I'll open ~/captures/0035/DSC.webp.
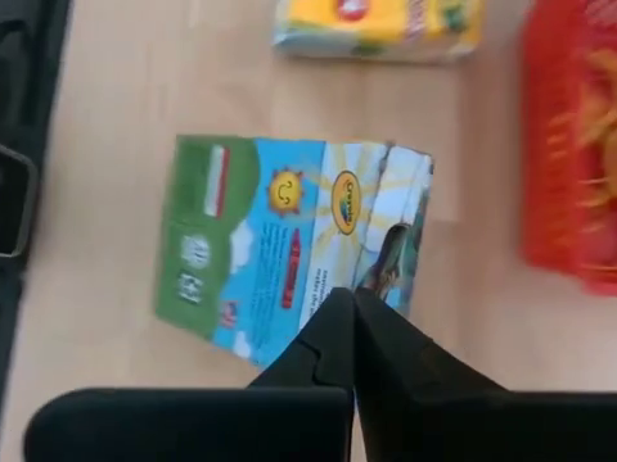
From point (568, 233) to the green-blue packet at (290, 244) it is ten centimetres.
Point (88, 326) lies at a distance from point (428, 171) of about sixteen centimetres.
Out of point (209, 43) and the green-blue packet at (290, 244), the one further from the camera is point (209, 43).
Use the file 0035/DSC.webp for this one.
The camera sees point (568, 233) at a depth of fifteen centimetres.
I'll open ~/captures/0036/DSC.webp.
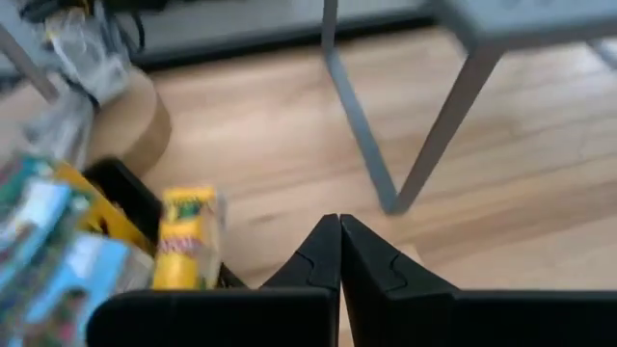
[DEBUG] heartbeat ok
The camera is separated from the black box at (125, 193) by twenty centimetres.
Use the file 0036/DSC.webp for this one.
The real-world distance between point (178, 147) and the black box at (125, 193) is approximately nine centimetres.
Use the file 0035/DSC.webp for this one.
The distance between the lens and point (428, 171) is eleven centimetres.
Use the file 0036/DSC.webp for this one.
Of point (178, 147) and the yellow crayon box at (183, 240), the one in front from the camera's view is the yellow crayon box at (183, 240).
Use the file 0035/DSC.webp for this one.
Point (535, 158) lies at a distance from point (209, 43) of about sixteen centimetres.
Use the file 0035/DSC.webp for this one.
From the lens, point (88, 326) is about eighteen centimetres away.
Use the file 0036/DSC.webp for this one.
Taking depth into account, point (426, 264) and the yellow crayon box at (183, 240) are seventeen centimetres apart.
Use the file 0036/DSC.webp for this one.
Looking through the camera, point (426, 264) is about twenty-two centimetres away.
